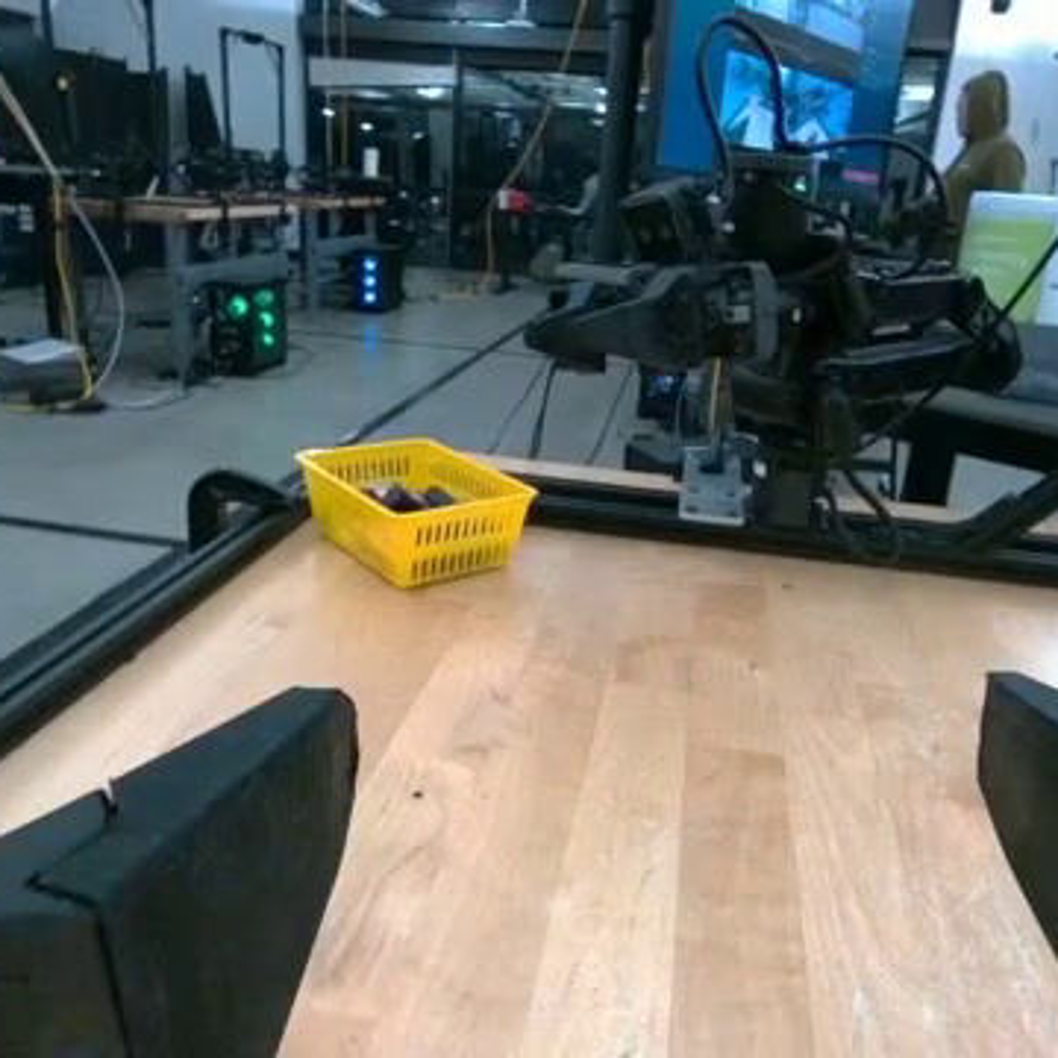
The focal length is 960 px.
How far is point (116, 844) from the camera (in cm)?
6.5
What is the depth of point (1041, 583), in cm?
70.6
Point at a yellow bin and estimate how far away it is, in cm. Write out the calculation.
Location: (448, 542)
Opposite edges: (320, 523), (533, 498)
Apparent size = √((533 − 320)² + (523 − 498)²) = 214 px
Real size ≈ 15.1 cm
Distance = focal length × real size ÷ apparent size = 960 × 15.1 ÷ 214 = 67.7 cm
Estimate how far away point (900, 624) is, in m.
0.624
